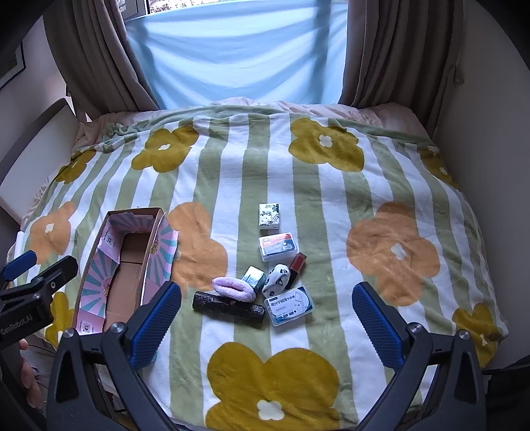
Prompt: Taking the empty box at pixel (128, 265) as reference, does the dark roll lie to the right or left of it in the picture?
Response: Right

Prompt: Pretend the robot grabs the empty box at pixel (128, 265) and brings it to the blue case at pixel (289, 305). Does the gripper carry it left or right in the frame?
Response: Right

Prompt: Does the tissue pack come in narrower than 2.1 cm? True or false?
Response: False

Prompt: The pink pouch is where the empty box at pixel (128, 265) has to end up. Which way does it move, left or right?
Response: Right

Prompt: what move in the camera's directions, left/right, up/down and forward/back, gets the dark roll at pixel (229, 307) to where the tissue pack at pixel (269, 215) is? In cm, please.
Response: 8.1 cm right, then 18.3 cm up, then 11.0 cm forward

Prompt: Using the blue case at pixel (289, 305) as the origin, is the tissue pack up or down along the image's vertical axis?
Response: Up

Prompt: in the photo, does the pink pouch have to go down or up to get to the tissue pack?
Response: Up

